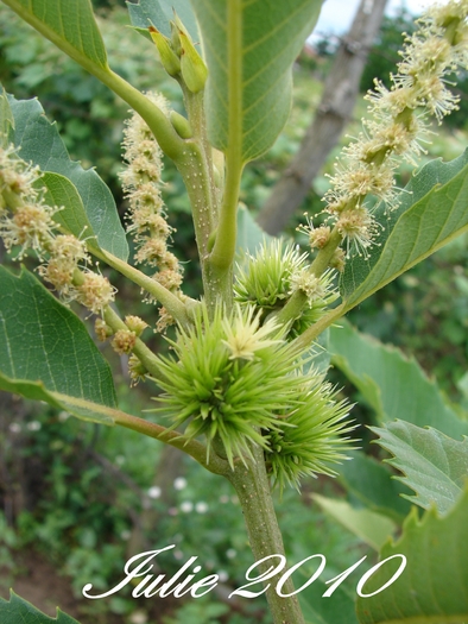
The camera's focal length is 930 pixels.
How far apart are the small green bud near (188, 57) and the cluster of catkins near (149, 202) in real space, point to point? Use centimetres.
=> 2.9
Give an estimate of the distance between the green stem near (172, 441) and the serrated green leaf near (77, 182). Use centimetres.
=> 5.8
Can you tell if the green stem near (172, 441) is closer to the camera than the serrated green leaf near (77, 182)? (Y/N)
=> Y
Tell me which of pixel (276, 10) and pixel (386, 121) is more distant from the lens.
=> pixel (386, 121)
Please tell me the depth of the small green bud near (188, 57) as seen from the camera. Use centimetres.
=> 15.8
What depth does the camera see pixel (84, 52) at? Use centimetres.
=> 15.7
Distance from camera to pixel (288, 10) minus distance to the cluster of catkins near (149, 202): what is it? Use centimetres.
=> -4.3
